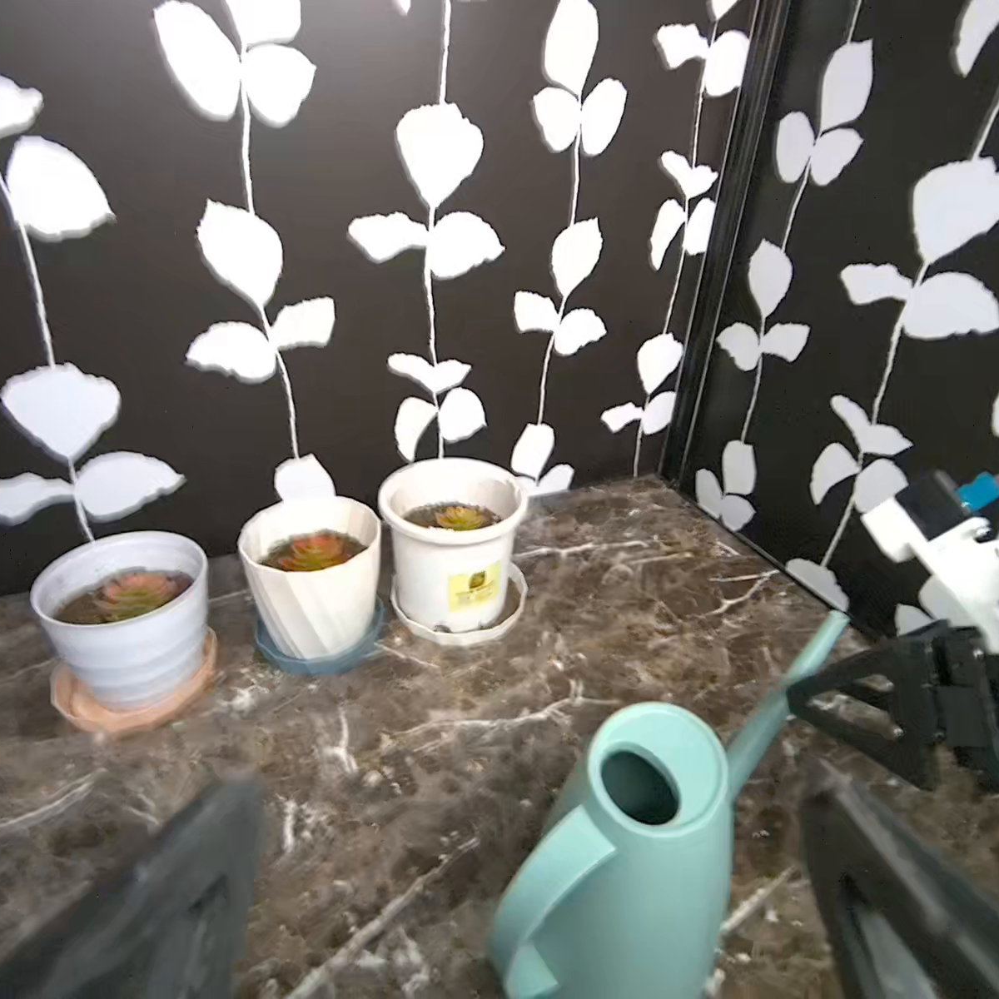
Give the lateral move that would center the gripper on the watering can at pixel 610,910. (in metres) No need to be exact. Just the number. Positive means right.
0.04
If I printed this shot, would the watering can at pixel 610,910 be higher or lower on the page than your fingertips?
Lower
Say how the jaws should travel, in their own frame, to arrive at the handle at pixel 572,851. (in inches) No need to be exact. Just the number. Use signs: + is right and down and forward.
(1, 9, 5)
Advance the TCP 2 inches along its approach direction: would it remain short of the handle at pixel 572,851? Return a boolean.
True
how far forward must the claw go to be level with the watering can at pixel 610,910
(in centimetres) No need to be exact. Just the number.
12
